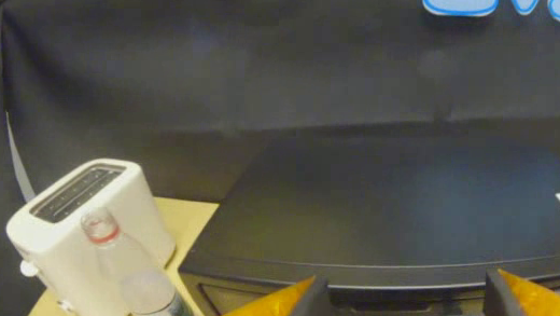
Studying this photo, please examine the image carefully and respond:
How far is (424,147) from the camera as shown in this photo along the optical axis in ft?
1.218

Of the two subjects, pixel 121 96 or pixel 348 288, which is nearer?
pixel 348 288

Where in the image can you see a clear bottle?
[136,277]

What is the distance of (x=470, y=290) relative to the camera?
174mm

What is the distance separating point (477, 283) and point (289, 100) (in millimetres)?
408

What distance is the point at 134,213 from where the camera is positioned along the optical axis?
0.461 meters

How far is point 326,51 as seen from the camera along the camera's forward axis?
0.468 metres

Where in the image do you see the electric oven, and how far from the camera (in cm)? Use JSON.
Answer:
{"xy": [410, 239], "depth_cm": 22.4}

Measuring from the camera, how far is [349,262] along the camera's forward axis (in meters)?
0.215

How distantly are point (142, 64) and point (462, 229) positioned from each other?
0.569 m

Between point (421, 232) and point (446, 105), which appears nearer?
point (421, 232)

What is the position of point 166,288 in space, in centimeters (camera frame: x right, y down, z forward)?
(-11.5, 13.3, 28.8)

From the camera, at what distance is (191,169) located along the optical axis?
25.54 inches

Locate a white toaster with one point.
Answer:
(73, 237)

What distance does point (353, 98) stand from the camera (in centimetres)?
49.1

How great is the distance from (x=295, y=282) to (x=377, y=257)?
0.058 meters

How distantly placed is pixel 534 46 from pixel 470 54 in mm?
107

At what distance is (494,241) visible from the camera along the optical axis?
199 millimetres

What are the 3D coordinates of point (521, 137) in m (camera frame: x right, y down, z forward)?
(0.375, -0.031, 0.442)

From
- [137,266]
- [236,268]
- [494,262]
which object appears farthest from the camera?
[137,266]
